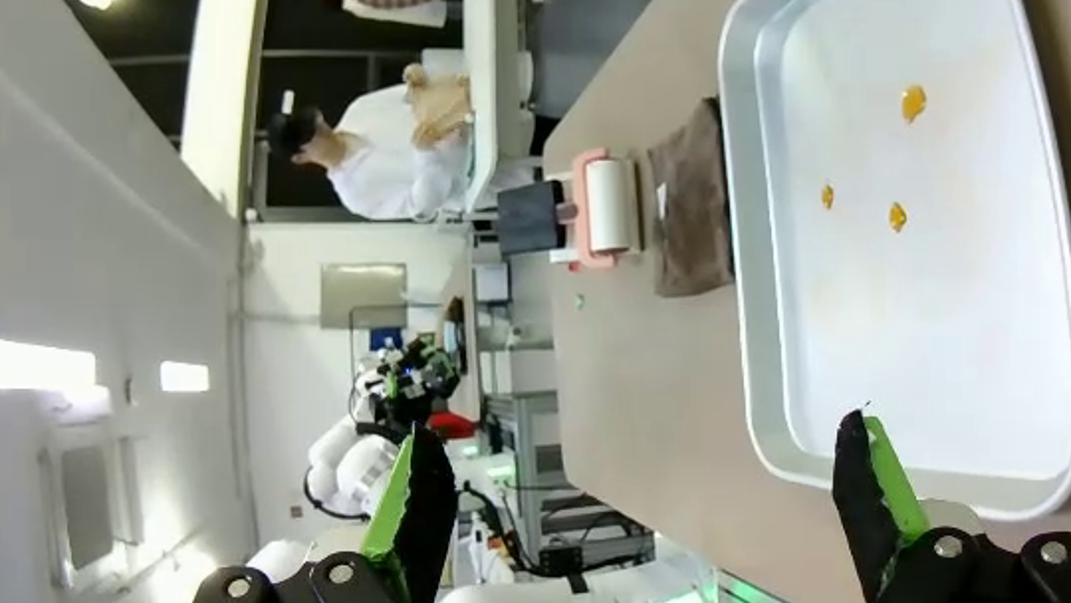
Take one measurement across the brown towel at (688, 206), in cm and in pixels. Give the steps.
True size: about 15.7 cm
Endpoints: (682, 127), (696, 291)
Apparent size = sqrt((696 - 682)^2 + (291 - 127)^2) = 165 px
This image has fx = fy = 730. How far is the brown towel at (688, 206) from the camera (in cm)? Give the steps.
Depth = focal length * true size / apparent size = 730 * 15.7 / 165 = 69.5 cm
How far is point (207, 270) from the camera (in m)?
4.558
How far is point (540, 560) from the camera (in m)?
2.271
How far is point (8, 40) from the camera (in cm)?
192.8
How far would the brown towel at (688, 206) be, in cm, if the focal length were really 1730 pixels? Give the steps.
Depth = focal length * true size / apparent size = 1730 * 15.7 / 165 = 164.6 cm
